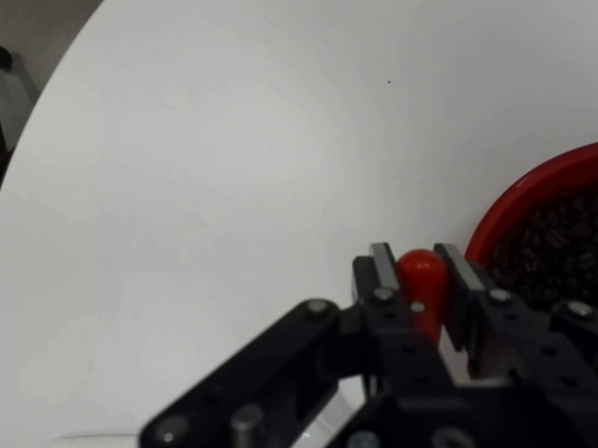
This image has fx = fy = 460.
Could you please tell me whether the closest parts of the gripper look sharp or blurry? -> The closest parts of the gripper look somewhat blurry.
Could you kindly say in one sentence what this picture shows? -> The picture shows a dark gripper holding a red object above a white surface, next to a red container of what look like coffee beans.
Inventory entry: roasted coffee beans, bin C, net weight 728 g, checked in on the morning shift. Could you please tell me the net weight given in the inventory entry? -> The net weight given is 728 g.
From the surface at <207, 409>, how far is the point seen at <423, 274> (millimeters)? Digits only. -> 86
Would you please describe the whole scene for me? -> A dark mechanical gripper reaches in from the bottom of the view over a white surface with a curved edge, holding something red between its fingers. At the right is a red, round container with dark beans that look like coffee beans. Something clear or pale is partly visible near the bottom, and a darker area lies beyond the surface at the upper left.
